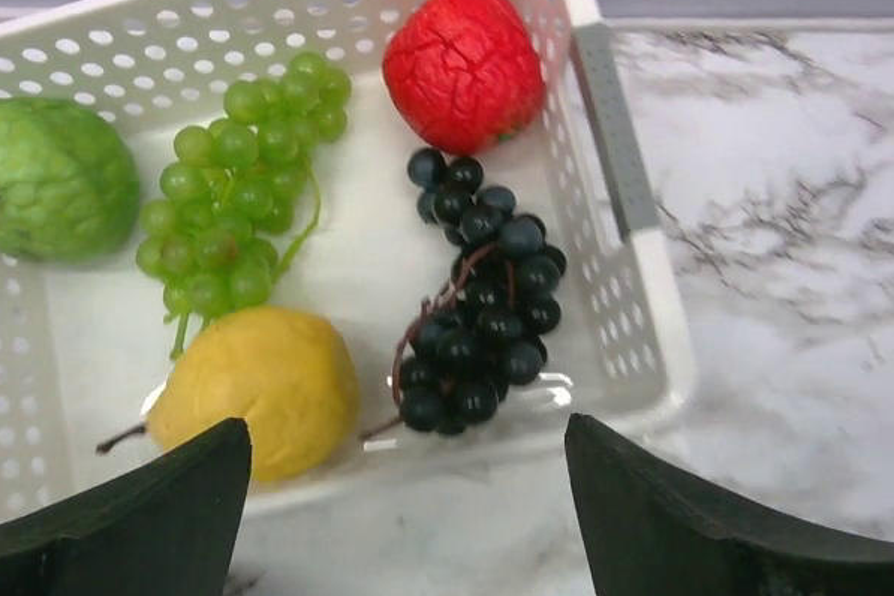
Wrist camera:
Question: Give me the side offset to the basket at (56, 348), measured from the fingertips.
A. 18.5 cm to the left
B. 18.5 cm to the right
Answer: A

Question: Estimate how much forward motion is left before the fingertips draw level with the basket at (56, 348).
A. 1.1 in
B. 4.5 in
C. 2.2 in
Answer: B

